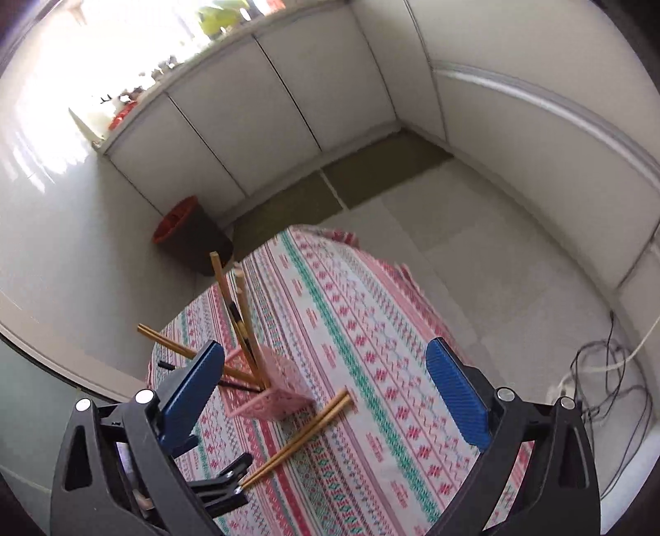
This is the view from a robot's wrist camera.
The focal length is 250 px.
Prompt: Checking: how far is the point at column 266, row 324 from my camera right now, in meters? Just the number.
Response: 0.420

Prompt: Depth comparison between the point at column 201, row 312 and the point at column 198, row 285: which is farther?
Response: point at column 198, row 285

Prompt: what depth is the point at column 505, row 189 at
In meters, please. Just the number.
Response: 0.625

Prompt: Taking depth into account, what's the distance between the point at column 198, row 285 and the point at column 201, row 312, in meters? Just the number.
Response: 0.636

Prompt: Which is farther out, the point at column 503, row 277 or the point at column 243, row 351?
Response: point at column 503, row 277

